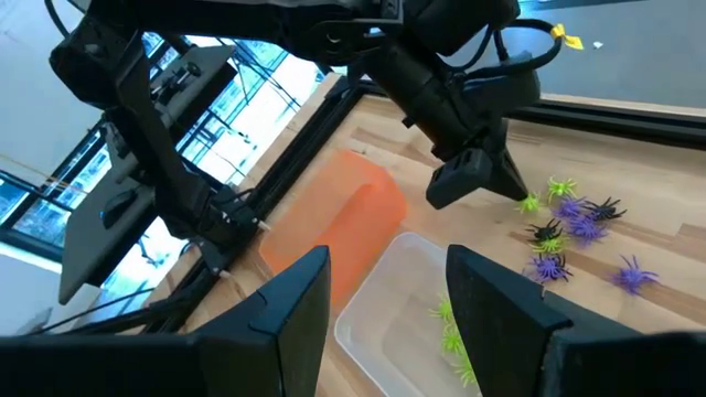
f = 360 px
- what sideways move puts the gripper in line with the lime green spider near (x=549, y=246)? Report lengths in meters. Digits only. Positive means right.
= 0.167
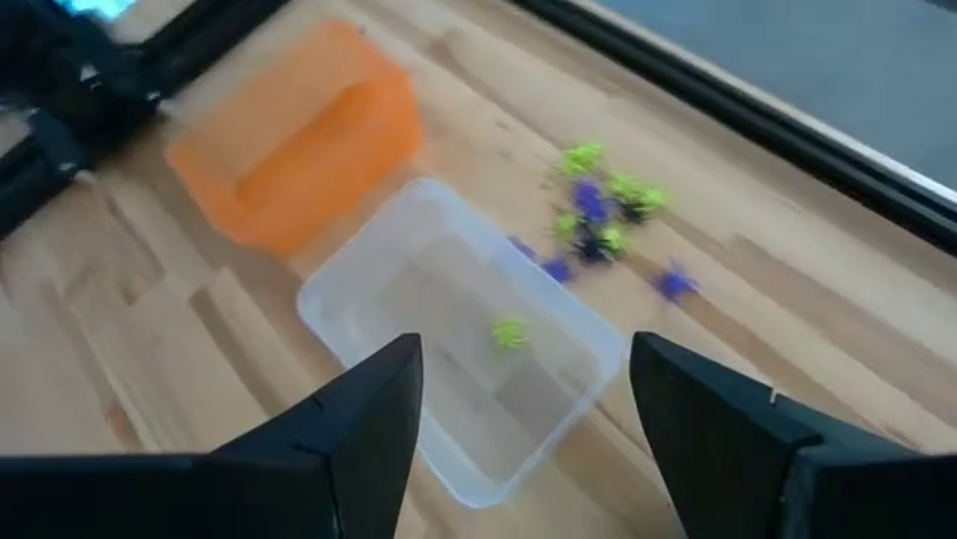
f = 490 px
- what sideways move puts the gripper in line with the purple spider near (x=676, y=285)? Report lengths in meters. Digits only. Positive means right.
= 0.122
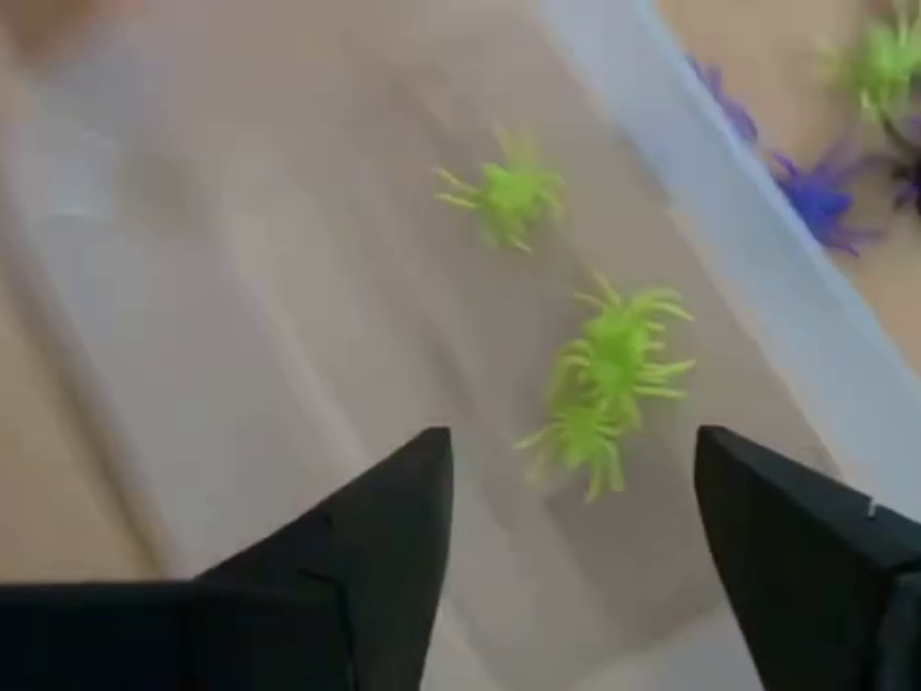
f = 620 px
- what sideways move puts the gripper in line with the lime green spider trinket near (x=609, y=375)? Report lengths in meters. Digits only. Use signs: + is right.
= 0.011
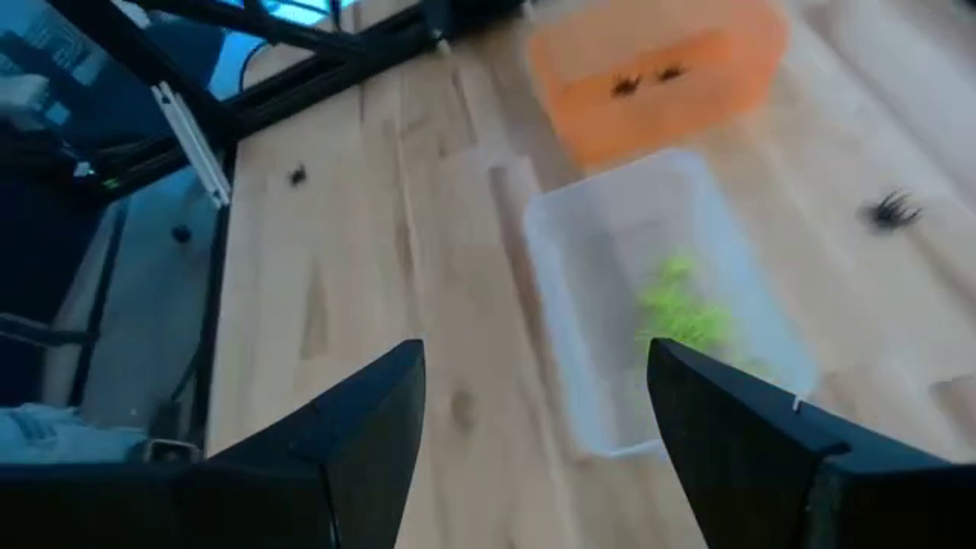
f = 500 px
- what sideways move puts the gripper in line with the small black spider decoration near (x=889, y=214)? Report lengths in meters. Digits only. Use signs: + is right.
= 0.258
